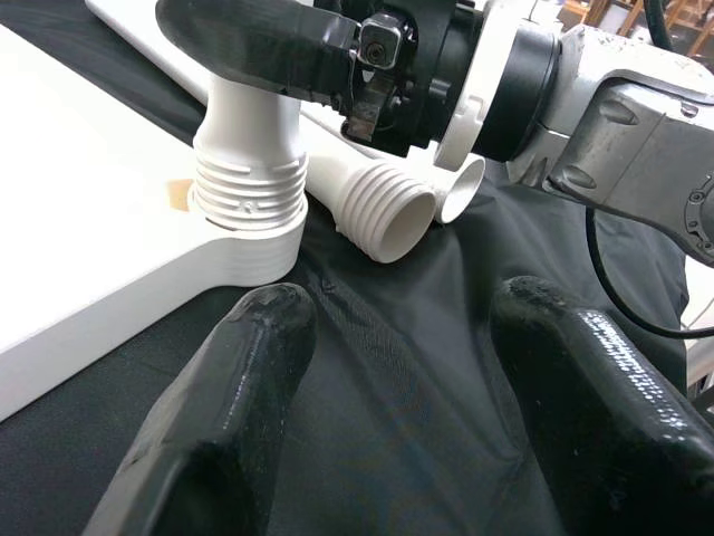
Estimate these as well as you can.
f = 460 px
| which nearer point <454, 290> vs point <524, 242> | point <454, 290> |
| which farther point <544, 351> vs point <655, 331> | point <655, 331> |
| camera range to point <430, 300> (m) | 0.259 |
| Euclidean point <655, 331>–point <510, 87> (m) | 0.217 |
